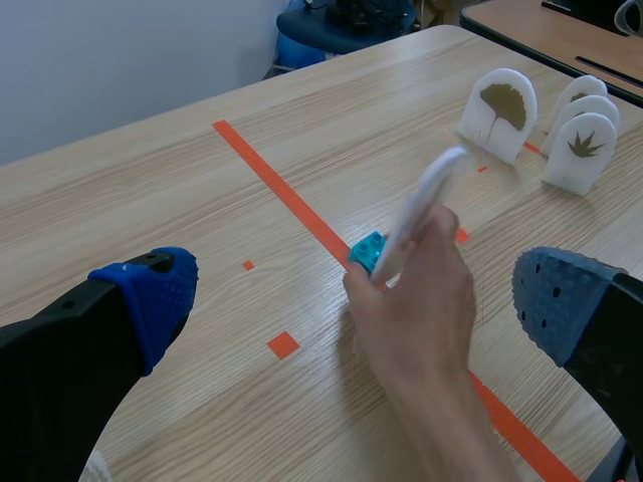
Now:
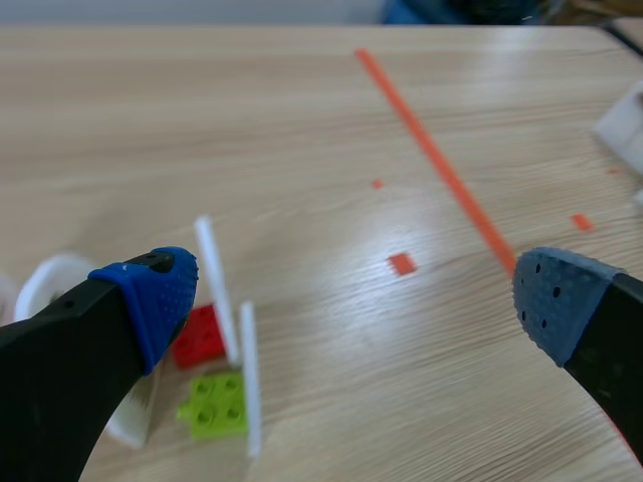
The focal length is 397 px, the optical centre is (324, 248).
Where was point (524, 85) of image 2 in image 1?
[386, 106]
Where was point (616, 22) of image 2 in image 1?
[464, 12]
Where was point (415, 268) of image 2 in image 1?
[296, 346]
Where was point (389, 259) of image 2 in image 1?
[268, 345]
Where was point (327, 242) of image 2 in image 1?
[203, 348]
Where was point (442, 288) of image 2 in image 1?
[327, 358]
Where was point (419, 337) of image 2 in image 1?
[309, 421]
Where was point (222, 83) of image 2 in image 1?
[79, 207]
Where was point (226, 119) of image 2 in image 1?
[86, 246]
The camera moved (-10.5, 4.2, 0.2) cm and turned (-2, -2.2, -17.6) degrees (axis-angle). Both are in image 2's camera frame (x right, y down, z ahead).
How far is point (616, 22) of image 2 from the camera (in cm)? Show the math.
Same point in image 1: (464, 12)
Lens distortion: small
Corrected for the turn = (464, 12) rotated by (2, 2.2, 17.6) degrees = (554, 47)
Parallax in x = 554 − 616 = -62 px
Pixels from centre = 554 − 324 = 230 px
Depth = (focal length × move right − pixels from centre × move ahead) / parallax = (397 × (-10.5) − 230 × 0.2) / (-62) = (-4168.5 − 46) / (-62) = -4214.5 / (-62) = 68.0 cm
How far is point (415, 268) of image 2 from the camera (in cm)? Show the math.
Same point in image 1: (296, 346)
Lens distortion: small
Corrected for the turn = (296, 346) rotated by (2, 2.2, 17.6) degrees = (285, 321)
Parallax in x = 285 − 415 = -130 px
Pixels from centre = 285 − 324 = -39 px
Depth = (focal length × move right − pixels from centre × move ahead) / parallax = (397 × (-10.5) − (-39) × 0.2) / (-130) = (-4168.5 − (-7.8)) / (-130) = -4160.7 / (-130) = 32.0 cm
